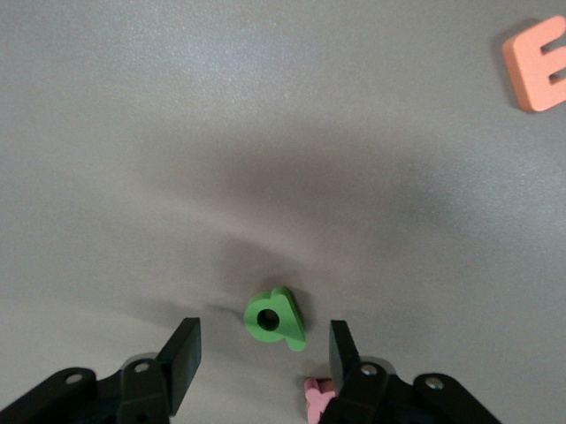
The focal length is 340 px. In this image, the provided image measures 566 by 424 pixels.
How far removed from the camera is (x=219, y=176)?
0.152 meters

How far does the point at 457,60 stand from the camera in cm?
13.8

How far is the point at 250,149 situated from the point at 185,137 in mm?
29

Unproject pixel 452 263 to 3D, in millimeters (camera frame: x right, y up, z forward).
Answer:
(79, -23, 162)

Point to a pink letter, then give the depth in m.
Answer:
[317, 397], 0.174 m

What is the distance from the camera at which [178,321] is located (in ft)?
0.562

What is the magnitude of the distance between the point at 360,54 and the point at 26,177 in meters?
0.155

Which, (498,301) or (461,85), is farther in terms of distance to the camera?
(498,301)

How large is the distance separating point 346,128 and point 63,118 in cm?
12.1

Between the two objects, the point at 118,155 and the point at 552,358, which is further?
the point at 552,358

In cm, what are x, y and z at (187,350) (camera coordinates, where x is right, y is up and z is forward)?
(-4.0, -5.4, 13.7)

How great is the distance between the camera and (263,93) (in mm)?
142

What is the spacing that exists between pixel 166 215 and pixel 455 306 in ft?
0.478

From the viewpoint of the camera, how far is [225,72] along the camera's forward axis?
0.140 metres

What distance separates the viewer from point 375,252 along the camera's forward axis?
0.160 m

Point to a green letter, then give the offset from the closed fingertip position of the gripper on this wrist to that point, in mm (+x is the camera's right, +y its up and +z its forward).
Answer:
(275, 320), offset (5, 10, 7)

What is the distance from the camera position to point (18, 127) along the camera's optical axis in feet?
0.482

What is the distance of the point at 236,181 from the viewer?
0.152 metres
